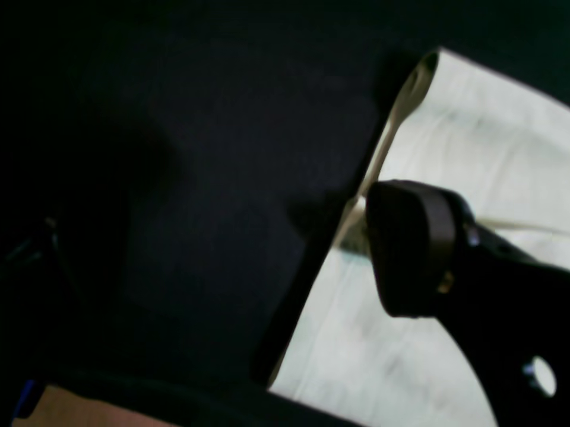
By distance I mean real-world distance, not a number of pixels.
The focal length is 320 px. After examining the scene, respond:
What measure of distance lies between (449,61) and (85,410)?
1.022 ft

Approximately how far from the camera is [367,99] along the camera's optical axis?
0.681 ft

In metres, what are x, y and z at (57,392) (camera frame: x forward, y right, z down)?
(0.195, -0.148, 0.117)

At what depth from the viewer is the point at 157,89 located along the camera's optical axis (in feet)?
0.647

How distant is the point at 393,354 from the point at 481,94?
170 millimetres

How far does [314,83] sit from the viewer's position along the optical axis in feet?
0.672

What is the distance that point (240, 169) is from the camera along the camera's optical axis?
202 millimetres

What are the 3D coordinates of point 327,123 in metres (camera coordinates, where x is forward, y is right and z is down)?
(0.206, 0.026, -0.057)

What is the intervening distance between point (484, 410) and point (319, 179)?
0.182 m

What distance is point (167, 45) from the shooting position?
19.7 cm

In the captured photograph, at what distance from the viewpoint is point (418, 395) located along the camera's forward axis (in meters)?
0.212

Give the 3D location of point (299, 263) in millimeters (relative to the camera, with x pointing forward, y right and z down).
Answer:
(205, 9, 31)

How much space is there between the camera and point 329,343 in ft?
0.677

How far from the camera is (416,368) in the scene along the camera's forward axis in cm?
21.2

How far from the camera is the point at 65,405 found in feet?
0.640

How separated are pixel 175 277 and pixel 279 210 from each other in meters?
0.079

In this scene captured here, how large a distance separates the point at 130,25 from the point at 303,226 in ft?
0.551

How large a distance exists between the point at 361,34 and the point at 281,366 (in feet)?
0.705
